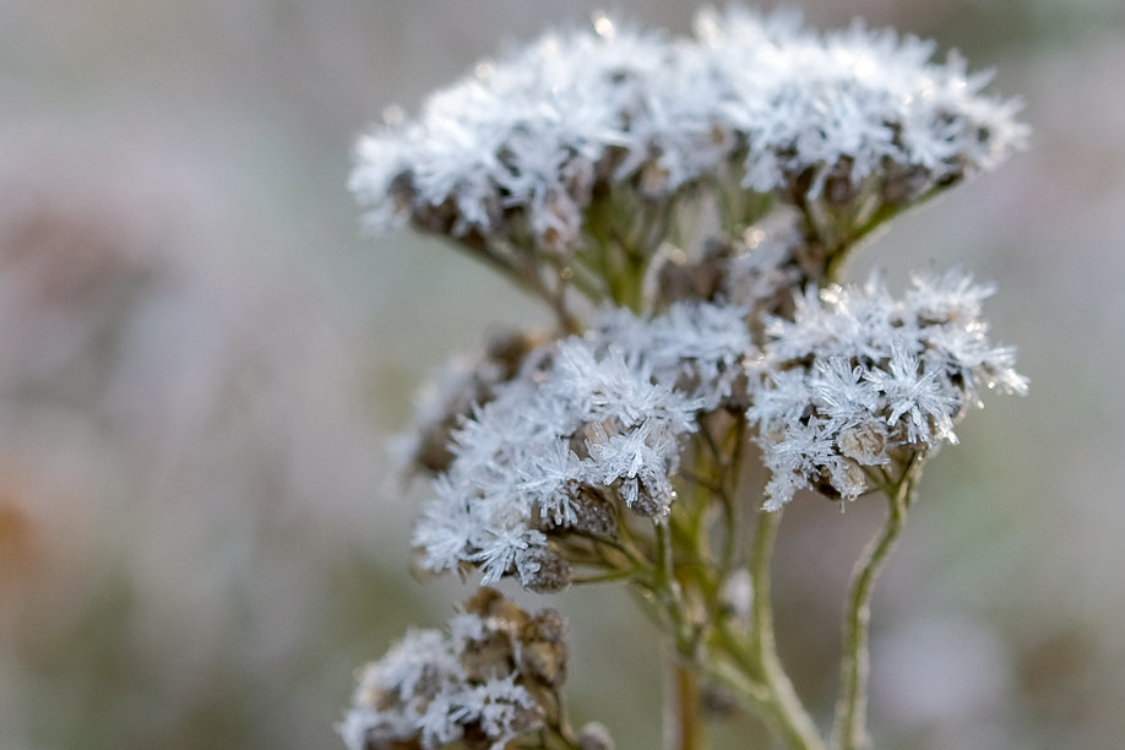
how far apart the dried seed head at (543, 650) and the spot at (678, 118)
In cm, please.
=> 4.4 cm
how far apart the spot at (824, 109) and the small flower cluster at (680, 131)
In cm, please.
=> 1.2 cm
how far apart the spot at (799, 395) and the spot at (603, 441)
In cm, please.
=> 1.4 cm
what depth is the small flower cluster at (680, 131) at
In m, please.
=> 0.138 m
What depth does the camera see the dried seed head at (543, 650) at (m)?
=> 0.134 m
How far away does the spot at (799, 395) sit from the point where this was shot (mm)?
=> 122 mm
